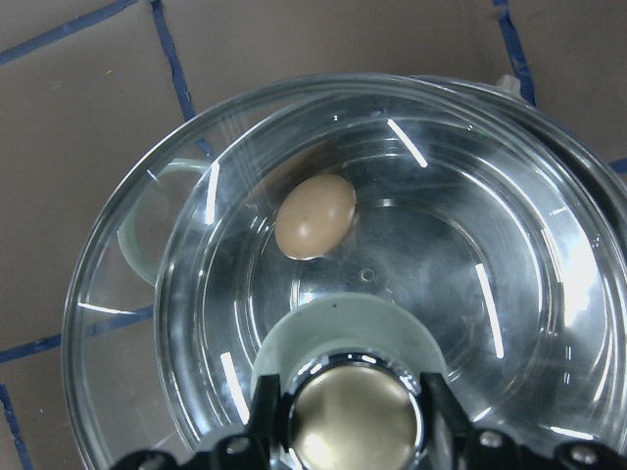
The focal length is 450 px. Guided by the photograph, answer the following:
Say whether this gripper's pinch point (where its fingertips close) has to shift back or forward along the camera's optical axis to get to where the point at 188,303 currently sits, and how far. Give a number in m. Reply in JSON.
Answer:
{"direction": "forward", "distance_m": 0.081}

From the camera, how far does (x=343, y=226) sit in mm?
276

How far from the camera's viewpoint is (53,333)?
38.1cm

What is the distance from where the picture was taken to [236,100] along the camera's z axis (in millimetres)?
200

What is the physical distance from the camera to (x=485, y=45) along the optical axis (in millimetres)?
322

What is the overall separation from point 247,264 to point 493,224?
146mm

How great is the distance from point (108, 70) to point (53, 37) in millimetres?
56

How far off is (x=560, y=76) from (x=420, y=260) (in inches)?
6.54

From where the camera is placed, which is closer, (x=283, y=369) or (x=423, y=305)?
(x=283, y=369)

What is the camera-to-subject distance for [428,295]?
295 millimetres

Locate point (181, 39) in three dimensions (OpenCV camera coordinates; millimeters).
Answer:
(-107, -150, 352)

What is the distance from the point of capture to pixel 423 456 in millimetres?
145

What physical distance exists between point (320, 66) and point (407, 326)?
23.3 cm

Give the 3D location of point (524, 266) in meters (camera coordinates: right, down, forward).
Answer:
(0.117, 0.020, 0.258)

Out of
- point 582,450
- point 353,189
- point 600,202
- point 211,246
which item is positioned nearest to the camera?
point 582,450

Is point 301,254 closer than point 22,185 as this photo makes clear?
Yes

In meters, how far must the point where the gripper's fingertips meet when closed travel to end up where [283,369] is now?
0.026

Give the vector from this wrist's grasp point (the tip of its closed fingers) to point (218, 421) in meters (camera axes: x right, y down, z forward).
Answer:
(-0.064, 0.041, 0.080)

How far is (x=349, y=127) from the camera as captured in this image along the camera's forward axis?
22.4 centimetres

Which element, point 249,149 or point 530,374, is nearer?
point 249,149

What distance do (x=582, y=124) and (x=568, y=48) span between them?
2.13 inches

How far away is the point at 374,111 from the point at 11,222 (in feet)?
1.097

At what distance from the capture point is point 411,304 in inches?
11.71

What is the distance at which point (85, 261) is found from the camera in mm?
200

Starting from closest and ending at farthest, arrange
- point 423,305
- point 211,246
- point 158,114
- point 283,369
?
point 283,369 < point 211,246 < point 423,305 < point 158,114

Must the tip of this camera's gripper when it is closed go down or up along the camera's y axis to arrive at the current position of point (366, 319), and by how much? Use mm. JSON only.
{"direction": "up", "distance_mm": 27}

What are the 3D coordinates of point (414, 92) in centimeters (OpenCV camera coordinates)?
(4.2, -6.2, 20.0)
